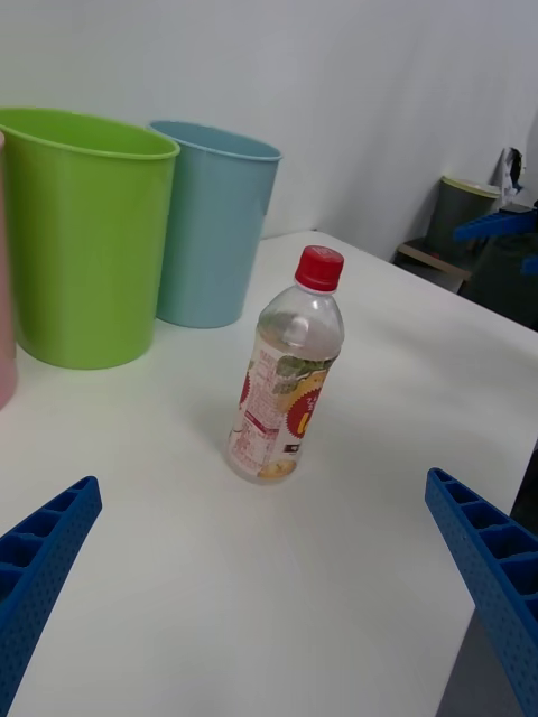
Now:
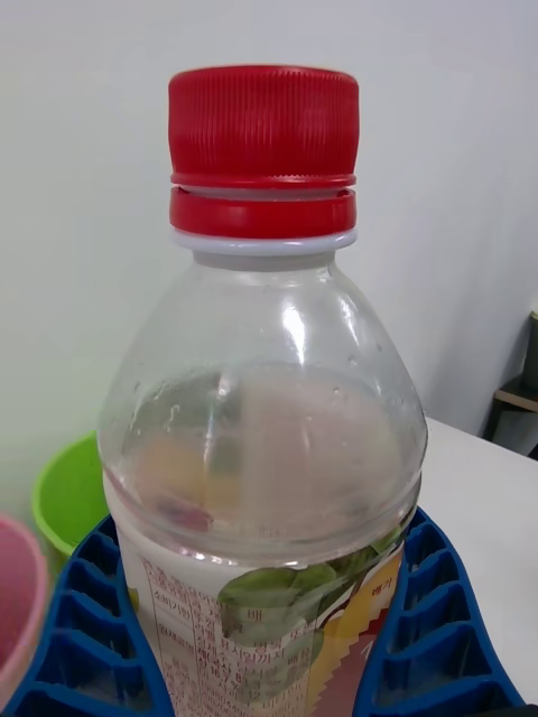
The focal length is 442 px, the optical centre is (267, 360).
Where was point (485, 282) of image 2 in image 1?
[399, 123]
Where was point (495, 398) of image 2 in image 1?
[399, 251]
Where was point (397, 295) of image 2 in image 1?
[310, 100]
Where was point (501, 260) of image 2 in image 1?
[417, 104]
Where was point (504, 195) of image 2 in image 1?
[428, 31]
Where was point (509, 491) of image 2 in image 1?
[376, 280]
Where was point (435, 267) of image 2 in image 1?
[349, 85]
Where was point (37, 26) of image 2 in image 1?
out of view
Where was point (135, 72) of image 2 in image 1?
out of view
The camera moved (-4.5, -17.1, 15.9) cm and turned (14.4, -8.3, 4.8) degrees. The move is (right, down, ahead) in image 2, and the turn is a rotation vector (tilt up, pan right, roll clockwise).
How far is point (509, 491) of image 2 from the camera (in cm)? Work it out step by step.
In image 1: (376, 280)
Lens distortion: small
With the camera's turn undone = (376, 280) rotated by (-14.4, 8.3, -4.8) degrees = (442, 379)
Shift in y = 379 - 491 = -112 px
Pixels from centre = 379 - 360 = 19 px
Depth = (focal length * move down - pixels from centre * move ahead) / shift = (442 * (-17.1) - 19 * 15.9) / (-112) = (-7558.2 - 302.1) / (-112) = -7860.3 / (-112) = 70.2 cm
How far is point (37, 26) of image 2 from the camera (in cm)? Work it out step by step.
In image 1: out of view, so can't triangulate
Depth by eye ~ 29.0 cm
